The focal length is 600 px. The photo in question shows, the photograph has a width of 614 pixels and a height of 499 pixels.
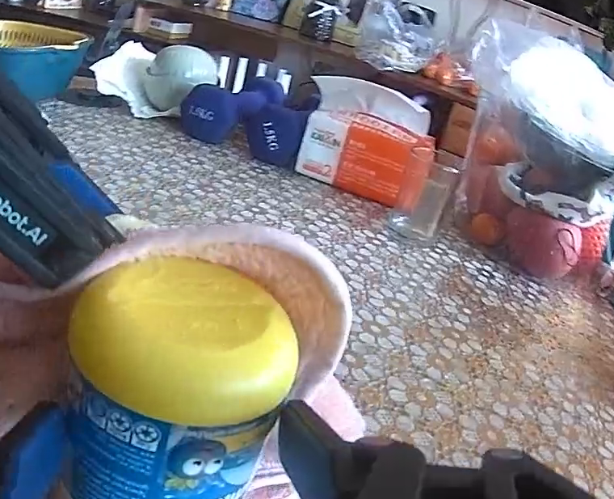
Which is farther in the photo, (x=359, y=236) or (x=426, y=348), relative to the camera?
(x=359, y=236)

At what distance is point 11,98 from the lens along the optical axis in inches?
7.66

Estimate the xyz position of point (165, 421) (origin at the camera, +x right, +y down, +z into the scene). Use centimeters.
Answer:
(-2.8, 3.4, 11.4)

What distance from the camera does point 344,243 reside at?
0.501 metres

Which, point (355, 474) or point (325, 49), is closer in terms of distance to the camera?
point (355, 474)

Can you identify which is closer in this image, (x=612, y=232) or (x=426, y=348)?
(x=426, y=348)

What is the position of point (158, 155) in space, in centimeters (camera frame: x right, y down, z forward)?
(-14.1, -9.1, 56.3)

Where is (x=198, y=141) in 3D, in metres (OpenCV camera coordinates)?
(-0.114, -0.117, 0.632)

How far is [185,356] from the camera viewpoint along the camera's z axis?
11.4 centimetres

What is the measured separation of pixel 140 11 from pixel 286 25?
1.758ft

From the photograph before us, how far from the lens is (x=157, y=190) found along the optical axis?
488 millimetres

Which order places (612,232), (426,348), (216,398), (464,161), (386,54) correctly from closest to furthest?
(216,398)
(426,348)
(612,232)
(464,161)
(386,54)

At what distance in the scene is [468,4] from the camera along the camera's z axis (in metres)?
1.855

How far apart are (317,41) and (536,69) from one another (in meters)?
1.528

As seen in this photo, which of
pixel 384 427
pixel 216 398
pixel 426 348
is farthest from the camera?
pixel 426 348

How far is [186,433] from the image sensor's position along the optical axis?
0.117 metres

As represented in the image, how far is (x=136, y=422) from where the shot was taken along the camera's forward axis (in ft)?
0.377

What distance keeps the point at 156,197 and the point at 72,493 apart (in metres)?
0.363

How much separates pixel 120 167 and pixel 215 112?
14.7 centimetres

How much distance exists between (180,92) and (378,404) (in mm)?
458

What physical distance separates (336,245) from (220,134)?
0.707 feet

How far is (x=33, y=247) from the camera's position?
14.2cm

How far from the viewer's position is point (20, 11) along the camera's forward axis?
2.181 metres
